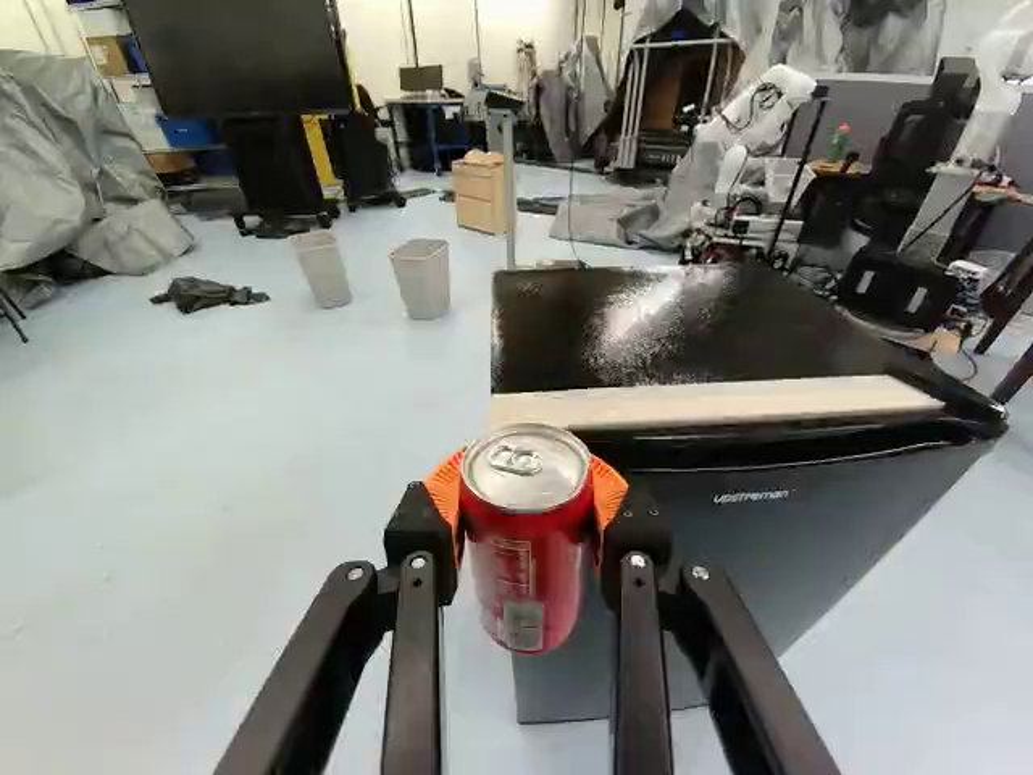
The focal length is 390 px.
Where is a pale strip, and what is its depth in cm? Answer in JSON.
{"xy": [827, 396], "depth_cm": 37.0}
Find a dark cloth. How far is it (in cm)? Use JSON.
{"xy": [191, 294], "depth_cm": 233.9}
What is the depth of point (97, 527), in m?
1.16
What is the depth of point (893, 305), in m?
1.34
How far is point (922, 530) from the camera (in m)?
1.16
